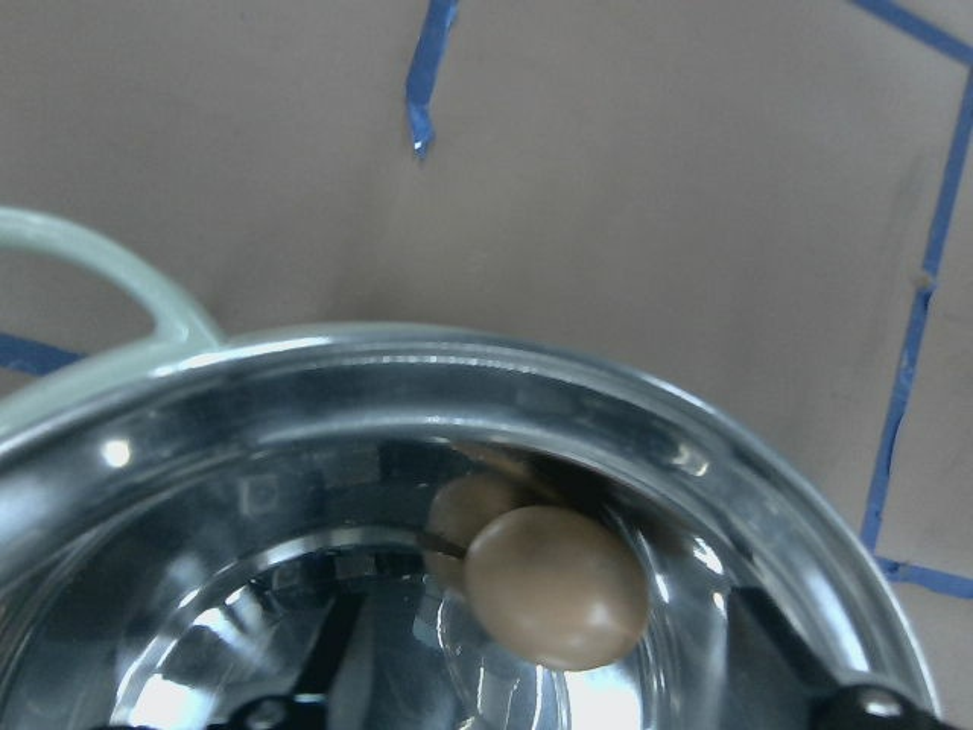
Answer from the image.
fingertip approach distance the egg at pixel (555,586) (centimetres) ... 2.4
